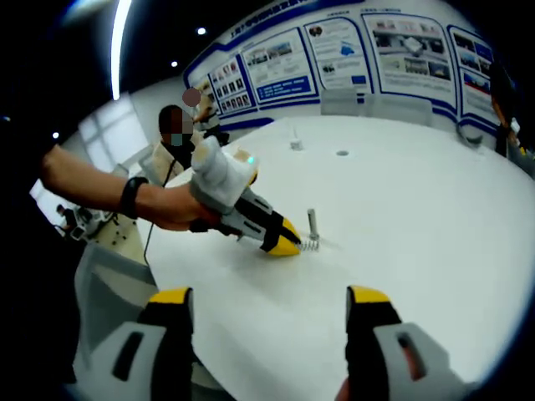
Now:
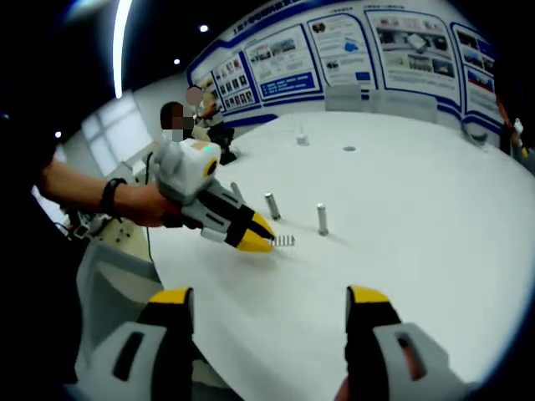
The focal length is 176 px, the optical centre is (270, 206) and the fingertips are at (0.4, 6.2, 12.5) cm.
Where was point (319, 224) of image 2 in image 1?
[310, 229]
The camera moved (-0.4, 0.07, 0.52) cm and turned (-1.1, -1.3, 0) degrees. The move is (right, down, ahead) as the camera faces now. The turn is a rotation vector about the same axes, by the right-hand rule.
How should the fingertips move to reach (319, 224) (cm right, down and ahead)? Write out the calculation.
In image 1: (310, 229)
Lens distortion: small
Corrected for the turn = (310, 229) rotated by (1.1, 1.3, 0) degrees = (314, 226)
Parallax in x = 314 - 319 = -5 px, too small to triangulate
Depth ≈ 26.5 cm
Right of the camera ≈ 7.7 cm
Down from the camera ≈ 2.7 cm
From the fingertips = (right, down, depth) - fingertips = (7.7, 2.7, 26.5) - (0.4, 6.2, 12.5) = (7.3, -3.5, 14.0) cm
Is that point where the fingertips would close? no
